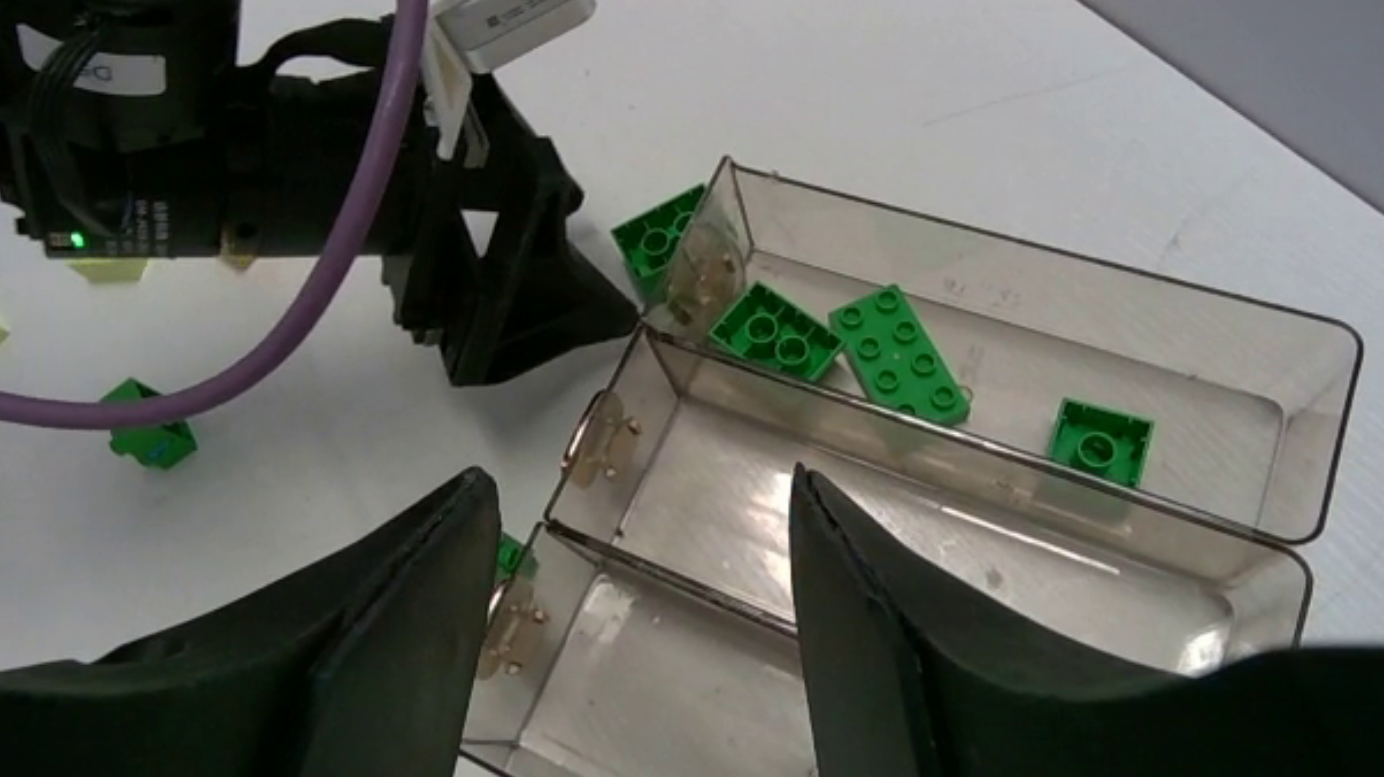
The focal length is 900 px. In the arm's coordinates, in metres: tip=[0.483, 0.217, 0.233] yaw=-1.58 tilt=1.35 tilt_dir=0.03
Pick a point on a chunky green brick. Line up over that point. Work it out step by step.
Chunky green brick: pixel (1097, 440)
Where the gripper would land: (768, 684)
Gap right in the image ~ 0.124 m
Gap up in the image ~ 0.078 m
Image right, in the arm's axes = (cos(yaw), sin(yaw)) = (cos(-1.58), sin(-1.58)) = (-0.009, -1.000)
Image up, in the arm's axes = (-sin(yaw), cos(yaw)) = (1.000, -0.009)
Move = gap right * image right + gap up * image up = 0.124 * (-0.009, -1.000) + 0.078 * (1.000, -0.009) = (0.077, -0.125) m
New position = tip + move = (0.483, 0.217) + (0.077, -0.125) = (0.560, 0.092) m
Length of the move = sqrt(0.077**2 + (-0.125)**2) = 0.147 m
Already lined up (within 0.02 m)? 0.147 >= 0.02, so no
